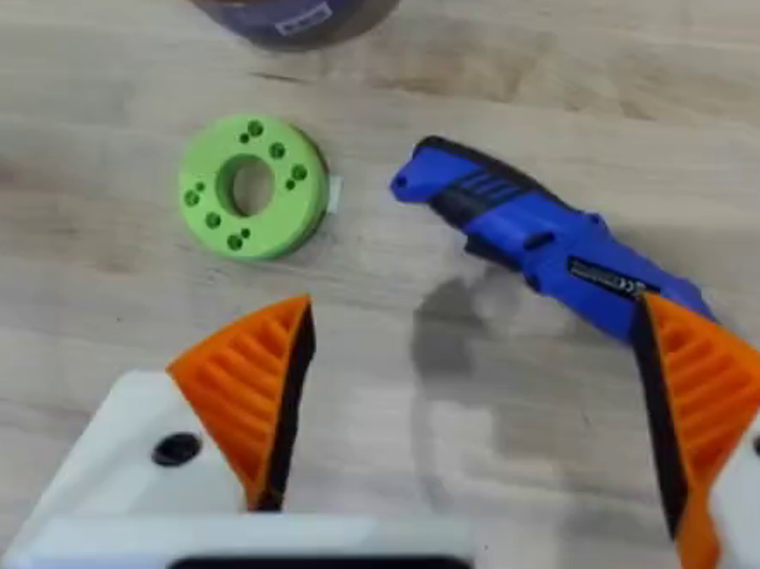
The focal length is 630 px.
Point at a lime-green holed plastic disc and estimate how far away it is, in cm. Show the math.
Location: (241, 138)
Endpoints: (179, 187), (327, 187)
Span in the image = 327 - 179 = 148 px
Actual span ≈ 9.0 cm
Distance = focal length × actual span / span in the image = 630 × 9.0 / 148 = 38.3 cm
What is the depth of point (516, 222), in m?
0.328
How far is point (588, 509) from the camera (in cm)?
37.9
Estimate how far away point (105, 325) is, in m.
0.408
